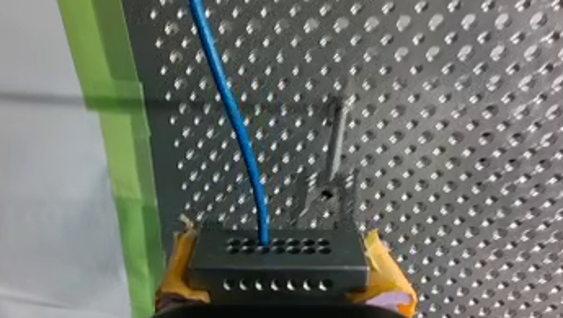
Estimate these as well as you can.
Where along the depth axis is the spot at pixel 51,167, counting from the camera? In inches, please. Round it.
17 in from the camera.
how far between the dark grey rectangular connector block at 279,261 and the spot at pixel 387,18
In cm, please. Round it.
About 25 cm.
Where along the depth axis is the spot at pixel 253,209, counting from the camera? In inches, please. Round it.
16 in.
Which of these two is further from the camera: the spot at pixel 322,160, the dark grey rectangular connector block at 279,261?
Looks like the spot at pixel 322,160.
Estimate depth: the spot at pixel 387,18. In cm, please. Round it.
It's 33 cm away.
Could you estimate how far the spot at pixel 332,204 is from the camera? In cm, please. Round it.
About 39 cm.
